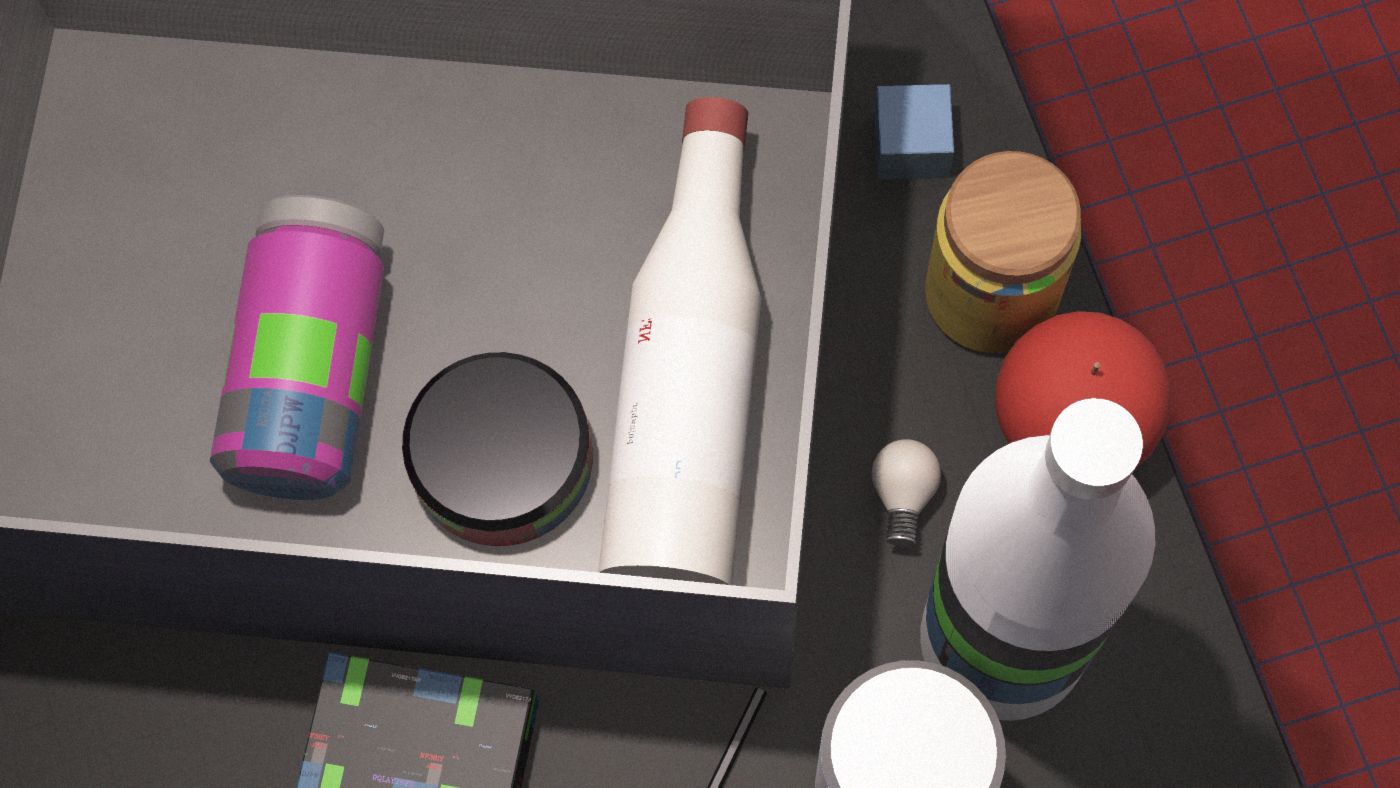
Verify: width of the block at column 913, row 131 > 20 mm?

Yes.

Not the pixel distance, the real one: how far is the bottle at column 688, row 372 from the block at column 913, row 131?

172 mm.

